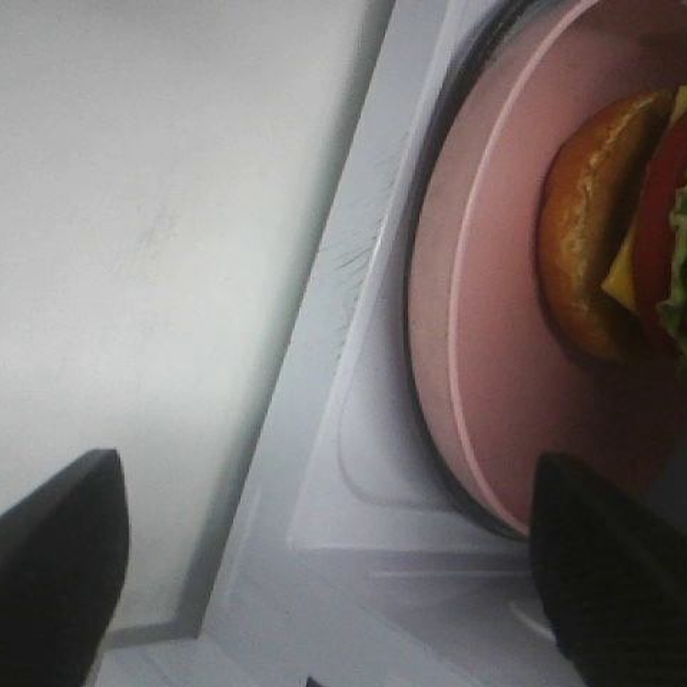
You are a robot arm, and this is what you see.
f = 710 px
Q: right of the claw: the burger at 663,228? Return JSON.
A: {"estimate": true}
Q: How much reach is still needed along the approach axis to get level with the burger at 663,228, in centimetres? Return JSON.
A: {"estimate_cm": 13.4}
